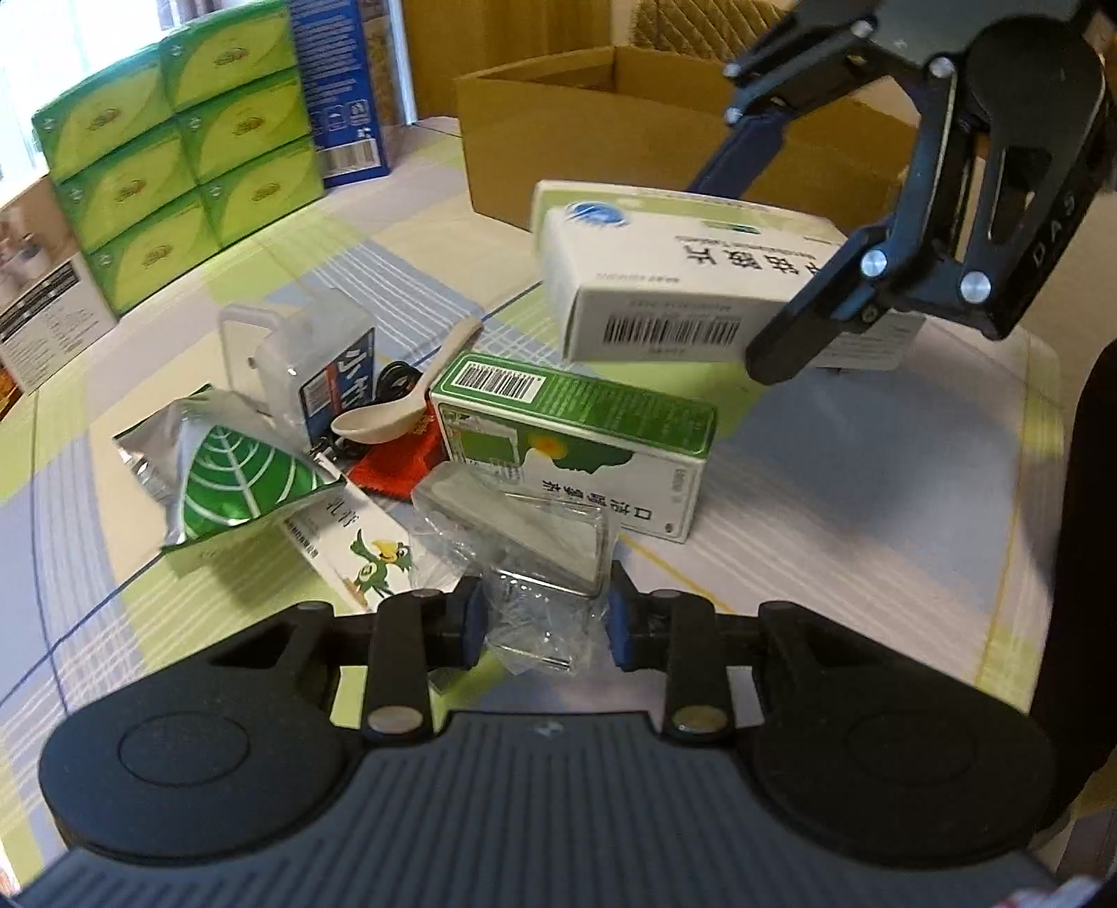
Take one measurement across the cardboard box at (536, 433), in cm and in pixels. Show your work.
Actual span: about 10.7 cm
Edges: (435, 408), (700, 474)
Apparent span = sqrt((700 - 435)^2 + (474 - 408)^2) = 273 px
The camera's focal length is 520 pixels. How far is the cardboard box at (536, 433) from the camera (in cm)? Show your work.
Distance from the camera = focal length * actual span / apparent span = 520 * 10.7 / 273 = 20.4 cm
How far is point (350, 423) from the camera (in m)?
0.213
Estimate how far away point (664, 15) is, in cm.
67.9
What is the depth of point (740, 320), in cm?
13.1
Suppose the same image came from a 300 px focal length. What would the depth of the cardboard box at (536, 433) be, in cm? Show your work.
Distance from the camera = focal length * actual span / apparent span = 300 * 10.7 / 273 = 11.8 cm
